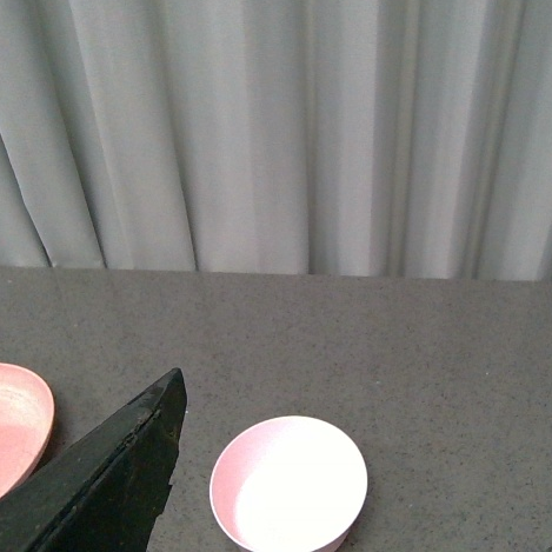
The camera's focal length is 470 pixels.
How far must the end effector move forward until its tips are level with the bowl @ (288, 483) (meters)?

Close to 0.188 m.

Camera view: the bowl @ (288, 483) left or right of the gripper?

Pretty sure it's left.

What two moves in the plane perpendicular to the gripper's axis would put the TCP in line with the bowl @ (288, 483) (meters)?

Shift 0.045 m to the left and 0.294 m down.

